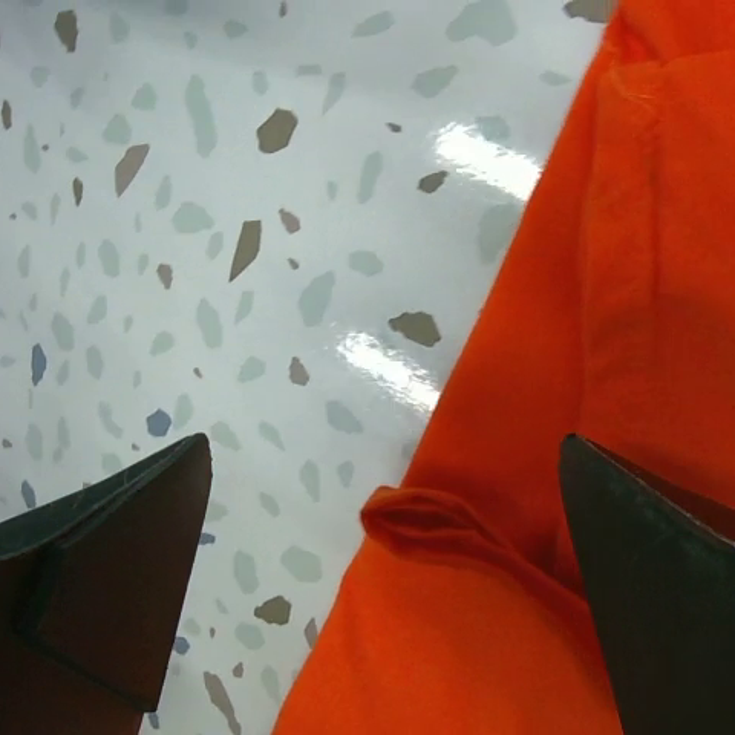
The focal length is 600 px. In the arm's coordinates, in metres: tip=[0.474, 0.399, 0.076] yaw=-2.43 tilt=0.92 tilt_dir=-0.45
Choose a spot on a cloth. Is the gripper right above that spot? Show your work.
Cloth: pixel (674, 317)
Spot straight below the gripper: (456, 424)
Error right in the image ~ 0.064 m
Error up in the image ~ 0.032 m
Image right, in the arm's axes = (cos(yaw), sin(yaw)) = (cos(-2.43), sin(-2.43)) = (-0.757, -0.653)
Image up, in the arm's axes = (-sin(yaw), cos(yaw)) = (0.653, -0.757)
Move = error right * image right + error up * image up = 0.064 * (-0.757, -0.653) + 0.032 * (0.653, -0.757) = (-0.028, -0.066) m
Goal = tip + move = (0.474, 0.399) + (-0.028, -0.066) = (0.446, 0.333) m
Distance to move = sqrt((-0.028)**2 + (-0.066)**2) = 0.072 m
Lined up (within 0.02 m)? 0.072 >= 0.02, so no
